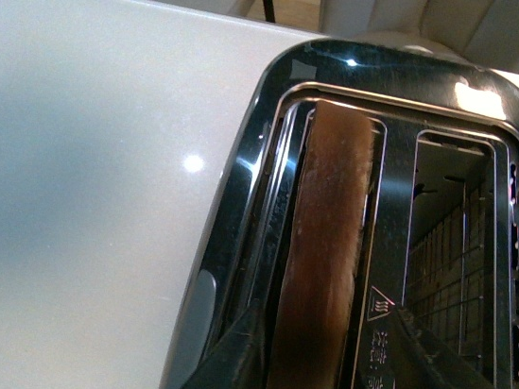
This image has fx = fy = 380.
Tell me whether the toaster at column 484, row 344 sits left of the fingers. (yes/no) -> no
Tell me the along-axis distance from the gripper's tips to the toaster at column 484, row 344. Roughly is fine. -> approximately 3 centimeters
